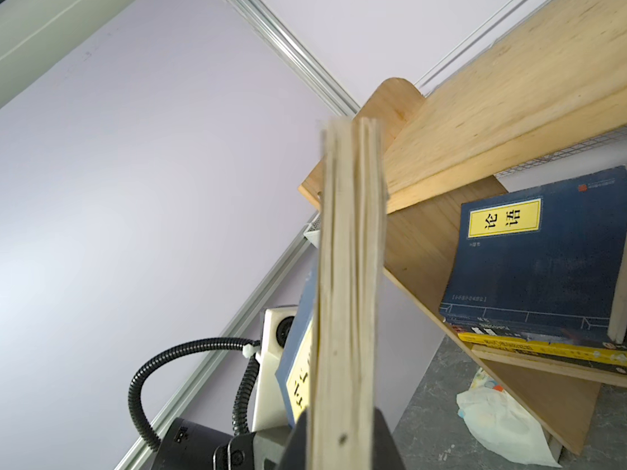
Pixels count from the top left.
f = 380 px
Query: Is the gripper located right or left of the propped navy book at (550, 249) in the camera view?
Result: Left
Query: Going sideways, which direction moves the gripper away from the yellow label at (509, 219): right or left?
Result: Left
